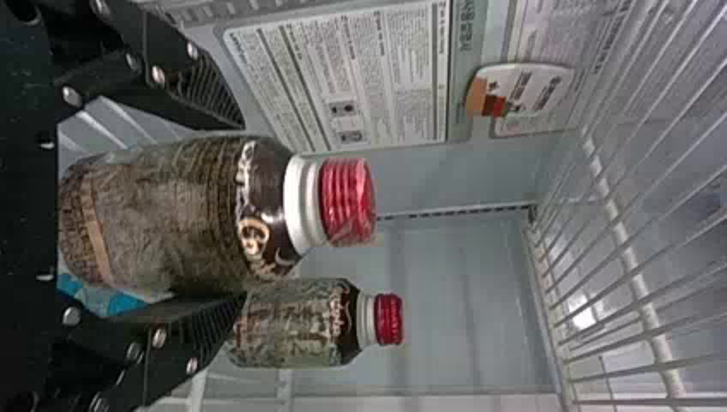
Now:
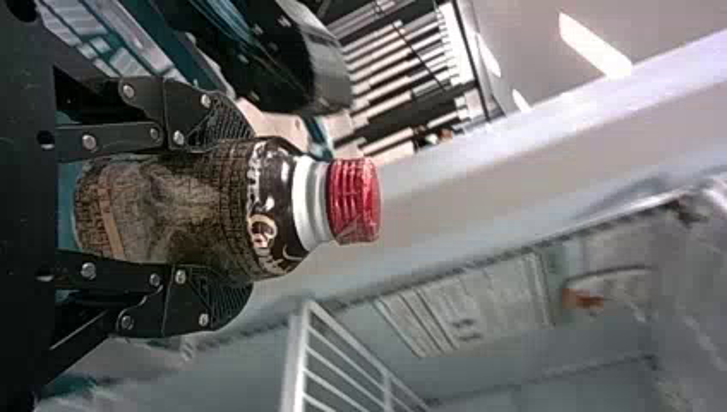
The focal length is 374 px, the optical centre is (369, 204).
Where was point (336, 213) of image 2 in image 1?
moved
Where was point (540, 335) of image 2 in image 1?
[431, 153]
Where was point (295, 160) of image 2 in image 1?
moved
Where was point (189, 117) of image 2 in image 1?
moved
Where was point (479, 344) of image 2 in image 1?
[360, 149]
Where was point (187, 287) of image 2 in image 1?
on the gripper
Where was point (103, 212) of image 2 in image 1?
moved
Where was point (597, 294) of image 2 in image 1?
[507, 97]
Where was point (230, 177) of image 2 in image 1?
moved
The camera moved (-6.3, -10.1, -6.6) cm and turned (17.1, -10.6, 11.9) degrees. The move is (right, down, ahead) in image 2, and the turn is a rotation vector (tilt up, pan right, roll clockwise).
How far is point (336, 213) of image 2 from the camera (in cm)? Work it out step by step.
In image 1: it moved, so can't triangulate
Depth ≈ 14.0 cm
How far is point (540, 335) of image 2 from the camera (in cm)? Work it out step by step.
In image 1: (431, 153)
Lens distortion: small
Without the rotation = (431, 153) rotated by (-17.1, 10.6, -11.9) degrees = (504, 245)
Parallax in y = 245 - 335 = -90 px
Pixels from centre = 245 - 204 = 41 px
Depth = (focal length · move down - pixels from centre · move ahead) / parallax = (374 · (-10.1) - 41 · (-6.6)) / (-90) = (-3777.4 - (-270.6)) / (-90) = -3506.8 / (-90) = 39.0 cm
